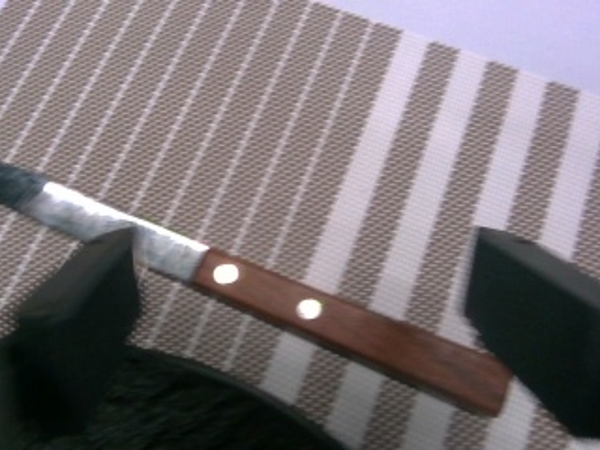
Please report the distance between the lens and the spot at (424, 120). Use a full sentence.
The spot at (424, 120) has a depth from the camera of 0.151m.
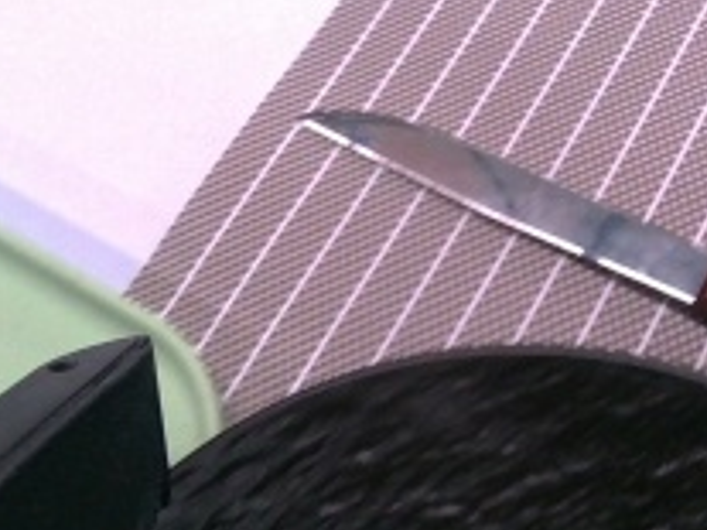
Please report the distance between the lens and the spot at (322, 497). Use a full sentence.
The spot at (322, 497) has a depth from the camera of 0.141m.
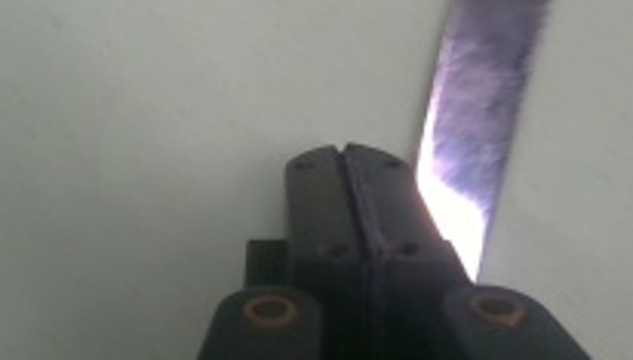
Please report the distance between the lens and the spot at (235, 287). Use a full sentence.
The spot at (235, 287) has a depth from the camera of 0.112m.
